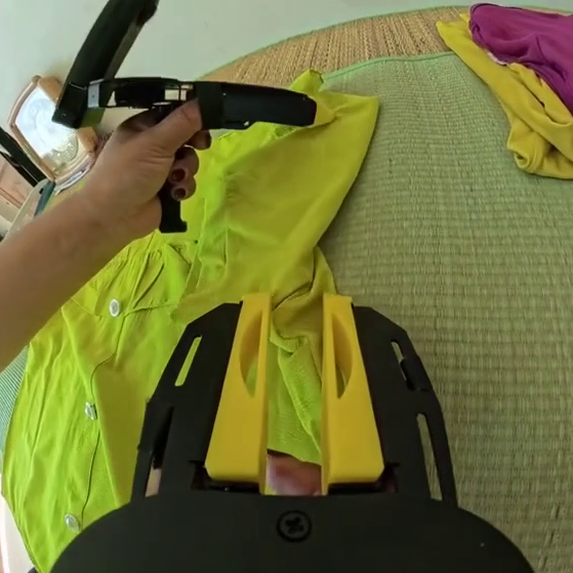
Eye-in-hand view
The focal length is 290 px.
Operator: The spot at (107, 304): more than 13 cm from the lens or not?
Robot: yep
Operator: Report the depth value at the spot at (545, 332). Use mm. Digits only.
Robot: 126
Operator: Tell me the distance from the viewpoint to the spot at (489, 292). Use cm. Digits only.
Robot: 15.3
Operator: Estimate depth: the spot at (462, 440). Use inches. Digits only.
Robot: 4.9
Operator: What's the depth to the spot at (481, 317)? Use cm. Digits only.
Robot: 14.9
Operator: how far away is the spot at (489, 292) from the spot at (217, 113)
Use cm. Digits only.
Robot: 22.2
